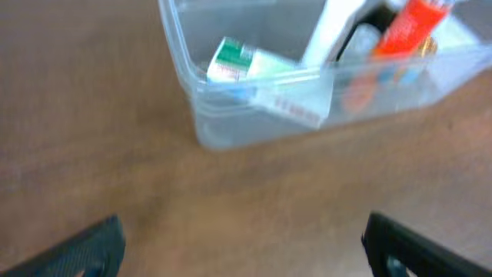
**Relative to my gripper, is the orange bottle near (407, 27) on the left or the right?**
right

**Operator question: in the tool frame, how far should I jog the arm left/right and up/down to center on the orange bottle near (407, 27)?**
4.9 in to the right, 2.6 in up

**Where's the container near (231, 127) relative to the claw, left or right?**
left

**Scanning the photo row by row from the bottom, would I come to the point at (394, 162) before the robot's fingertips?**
no

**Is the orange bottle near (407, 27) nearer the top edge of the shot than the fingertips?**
yes

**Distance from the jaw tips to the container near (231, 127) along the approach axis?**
~4.4 in

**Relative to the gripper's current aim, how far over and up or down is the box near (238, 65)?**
0.3 in to the left, 1.2 in up

